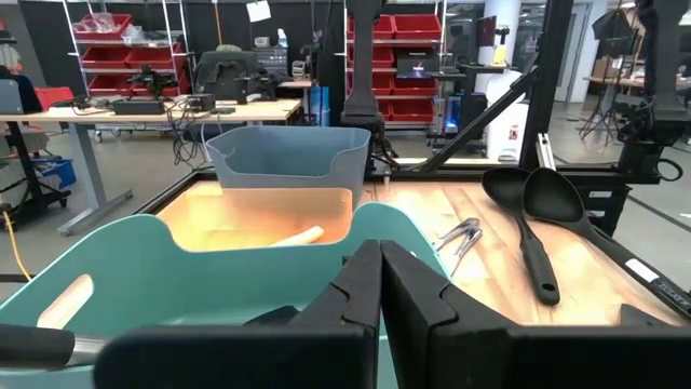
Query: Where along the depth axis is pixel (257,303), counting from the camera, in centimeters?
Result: 36.9
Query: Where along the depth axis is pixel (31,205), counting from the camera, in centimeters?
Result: 243.0
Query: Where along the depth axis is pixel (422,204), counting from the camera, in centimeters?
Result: 65.1
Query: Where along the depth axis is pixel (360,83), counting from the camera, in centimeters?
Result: 74.1
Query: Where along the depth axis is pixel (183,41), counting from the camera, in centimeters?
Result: 382.4
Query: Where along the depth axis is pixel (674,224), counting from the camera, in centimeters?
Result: 232.2
